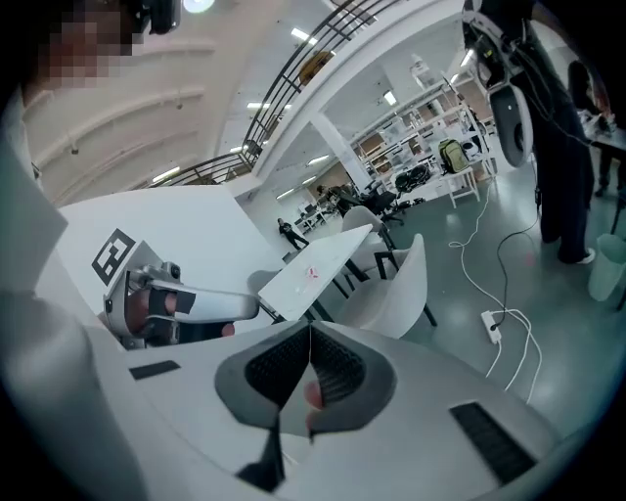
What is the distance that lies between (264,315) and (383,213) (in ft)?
8.144

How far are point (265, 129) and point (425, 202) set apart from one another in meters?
4.012

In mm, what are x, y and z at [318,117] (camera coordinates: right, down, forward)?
(124, -2415, 2183)

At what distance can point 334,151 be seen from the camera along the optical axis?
247.2 centimetres

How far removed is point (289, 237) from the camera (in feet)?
18.501

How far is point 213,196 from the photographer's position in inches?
70.76

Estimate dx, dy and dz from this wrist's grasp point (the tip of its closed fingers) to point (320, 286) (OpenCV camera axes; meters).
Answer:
(0.045, 0.107, 0.525)

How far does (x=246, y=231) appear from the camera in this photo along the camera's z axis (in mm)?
2005

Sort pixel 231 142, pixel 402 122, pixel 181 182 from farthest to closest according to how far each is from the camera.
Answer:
pixel 231 142, pixel 181 182, pixel 402 122

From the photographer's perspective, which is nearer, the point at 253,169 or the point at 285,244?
the point at 253,169

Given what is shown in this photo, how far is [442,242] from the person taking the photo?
4.162 ft

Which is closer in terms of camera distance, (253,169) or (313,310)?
(313,310)

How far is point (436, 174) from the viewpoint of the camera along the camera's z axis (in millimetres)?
1841

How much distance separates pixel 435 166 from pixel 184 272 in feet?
13.219

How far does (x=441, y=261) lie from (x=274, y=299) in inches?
57.58

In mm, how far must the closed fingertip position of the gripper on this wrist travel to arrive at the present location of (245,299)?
73

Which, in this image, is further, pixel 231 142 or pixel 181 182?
pixel 231 142

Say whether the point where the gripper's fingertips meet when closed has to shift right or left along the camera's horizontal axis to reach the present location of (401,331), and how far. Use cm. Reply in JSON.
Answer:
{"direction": "right", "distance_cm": 30.8}

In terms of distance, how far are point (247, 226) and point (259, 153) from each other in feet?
10.282

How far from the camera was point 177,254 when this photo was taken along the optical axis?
132.3 centimetres

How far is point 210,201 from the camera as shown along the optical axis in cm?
175.5

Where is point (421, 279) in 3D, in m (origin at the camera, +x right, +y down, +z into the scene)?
(0.333, 0.091, 0.386)

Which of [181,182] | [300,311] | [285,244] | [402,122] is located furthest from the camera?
[285,244]

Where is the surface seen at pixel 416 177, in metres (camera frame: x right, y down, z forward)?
(1.760, -1.212, 2.043)

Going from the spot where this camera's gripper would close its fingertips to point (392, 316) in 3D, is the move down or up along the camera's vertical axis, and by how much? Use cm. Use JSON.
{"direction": "down", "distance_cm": 14.3}

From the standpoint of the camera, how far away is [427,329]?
0.779 metres

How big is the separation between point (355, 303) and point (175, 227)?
6.660 feet
